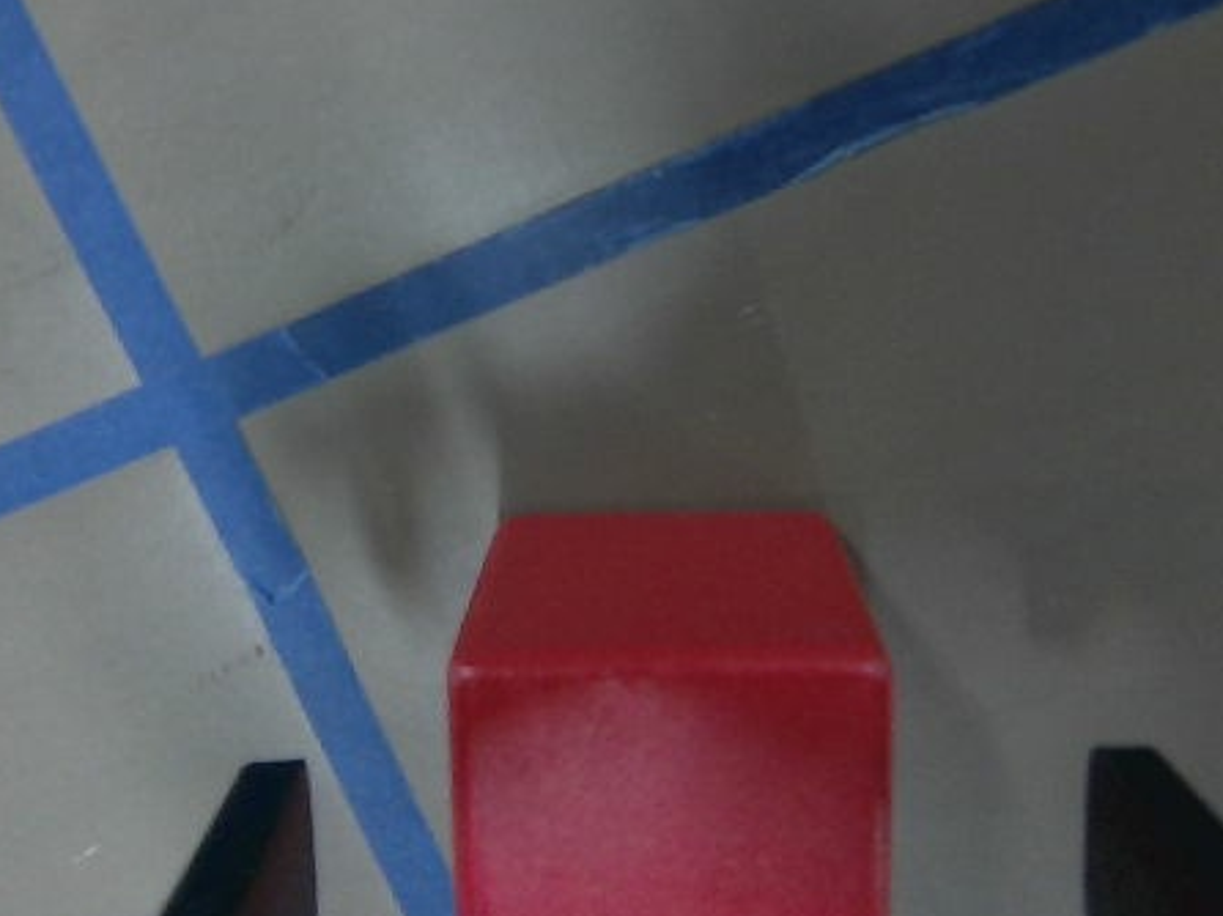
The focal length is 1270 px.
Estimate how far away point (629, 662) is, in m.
0.143
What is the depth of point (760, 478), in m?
0.185
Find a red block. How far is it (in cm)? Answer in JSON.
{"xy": [673, 676], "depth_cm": 14.2}
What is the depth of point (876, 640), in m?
0.147
